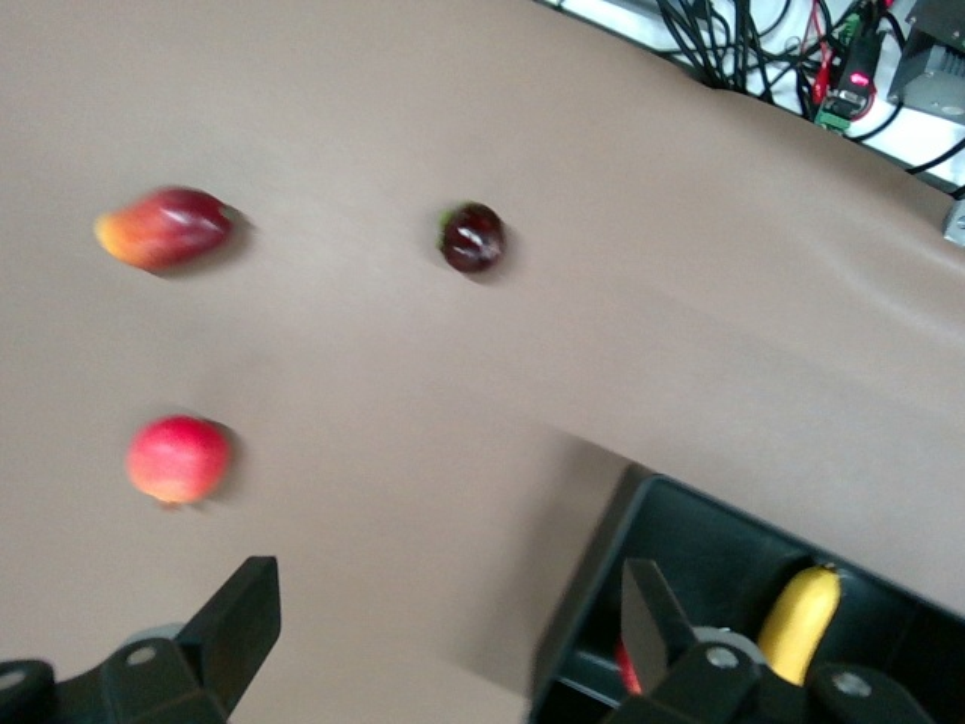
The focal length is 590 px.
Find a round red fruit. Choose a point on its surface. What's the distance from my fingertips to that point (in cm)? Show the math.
Where the fingertips would meet: pixel (450, 589), depth ≈ 16.4 cm
Round red fruit: pixel (180, 460), depth ≈ 50.9 cm
Ahead = object depth - fingertip depth = 50.9 - 16.4 = 34.5 cm
Right of the fingertips ≈ -25.9 cm
Down from the fingertips ≈ 1.9 cm
Total distance = √(ahead² + right² + down²) = √(34.5² + (-25.9)² + 1.9²) = 43.2 cm
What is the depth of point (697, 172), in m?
0.537
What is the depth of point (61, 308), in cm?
57.3
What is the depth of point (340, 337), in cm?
55.9
